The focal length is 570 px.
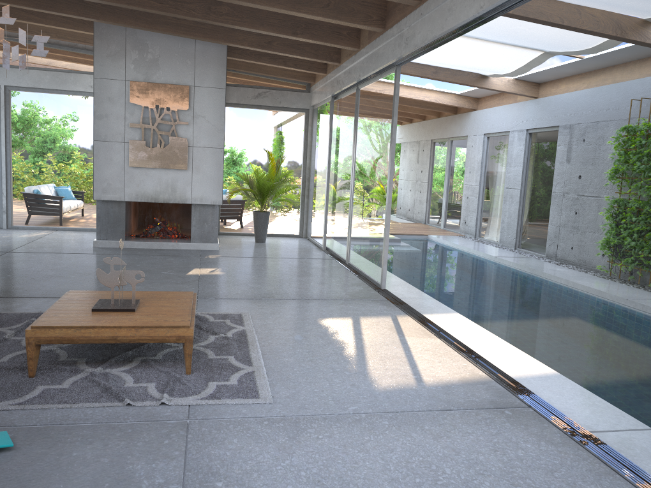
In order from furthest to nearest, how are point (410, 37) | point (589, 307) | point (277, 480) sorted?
point (589, 307) → point (410, 37) → point (277, 480)

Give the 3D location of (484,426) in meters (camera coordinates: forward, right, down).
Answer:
(3.34, 0.94, 1.08)

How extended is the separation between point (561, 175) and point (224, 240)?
6.39 meters

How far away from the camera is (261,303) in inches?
237

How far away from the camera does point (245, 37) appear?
8.65m

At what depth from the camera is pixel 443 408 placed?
11.7 ft

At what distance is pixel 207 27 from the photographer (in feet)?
28.0

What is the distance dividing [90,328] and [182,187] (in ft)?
19.4

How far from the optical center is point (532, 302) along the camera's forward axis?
7.12 metres

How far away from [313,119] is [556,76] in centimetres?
470

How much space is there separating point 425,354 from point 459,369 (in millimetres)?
365

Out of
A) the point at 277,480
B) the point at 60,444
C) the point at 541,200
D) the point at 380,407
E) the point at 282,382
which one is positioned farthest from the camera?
the point at 541,200

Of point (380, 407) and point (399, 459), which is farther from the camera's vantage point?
point (380, 407)

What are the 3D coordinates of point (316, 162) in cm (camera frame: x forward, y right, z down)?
(1113, -17, -161)

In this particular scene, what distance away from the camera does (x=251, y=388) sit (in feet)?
12.1

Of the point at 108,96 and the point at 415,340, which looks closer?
the point at 415,340

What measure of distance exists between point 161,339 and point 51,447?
3.50 ft

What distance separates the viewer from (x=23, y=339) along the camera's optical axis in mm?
4411

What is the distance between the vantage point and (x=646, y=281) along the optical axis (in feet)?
27.1

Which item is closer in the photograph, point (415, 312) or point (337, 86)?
point (415, 312)

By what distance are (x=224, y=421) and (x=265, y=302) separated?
2927 millimetres

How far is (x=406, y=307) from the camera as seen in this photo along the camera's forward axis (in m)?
6.19

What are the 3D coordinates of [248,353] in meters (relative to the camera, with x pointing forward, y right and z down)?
(4.36, -0.59, 0.85)
